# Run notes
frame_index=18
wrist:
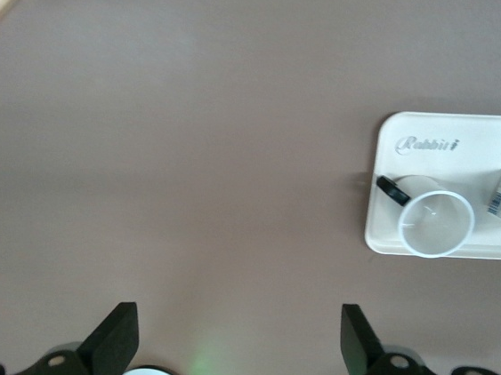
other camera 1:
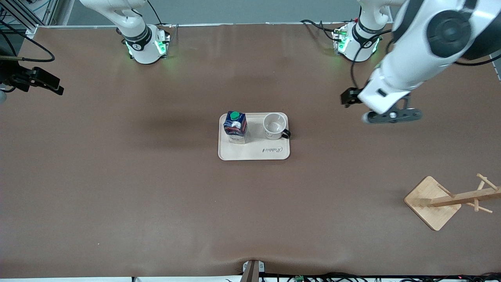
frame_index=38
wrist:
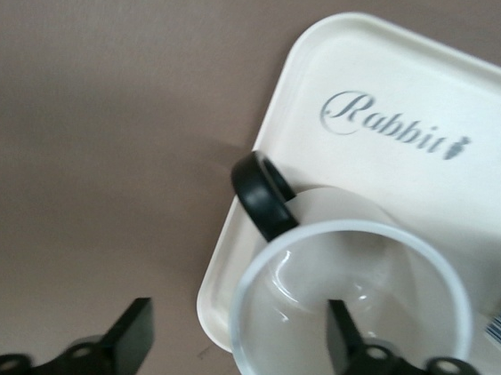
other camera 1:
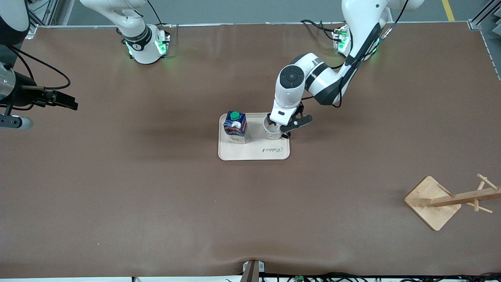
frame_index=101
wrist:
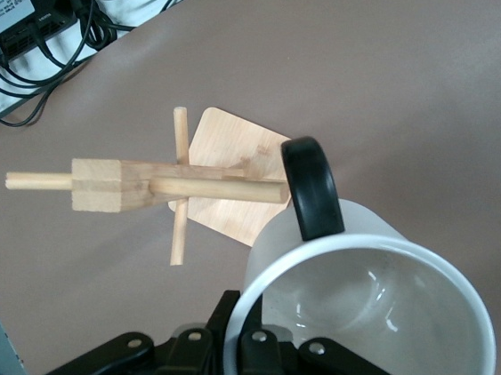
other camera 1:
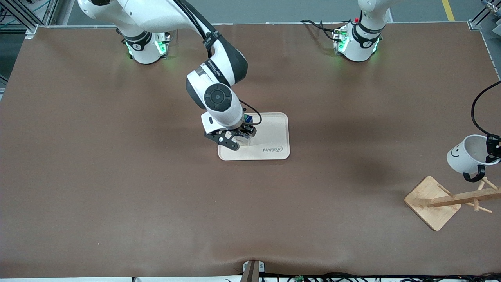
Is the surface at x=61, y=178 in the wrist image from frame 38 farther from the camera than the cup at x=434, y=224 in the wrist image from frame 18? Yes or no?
no
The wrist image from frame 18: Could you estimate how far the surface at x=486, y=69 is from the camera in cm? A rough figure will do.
45
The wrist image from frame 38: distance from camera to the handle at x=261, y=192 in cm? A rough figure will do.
14
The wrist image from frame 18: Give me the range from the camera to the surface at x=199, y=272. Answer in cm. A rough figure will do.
59
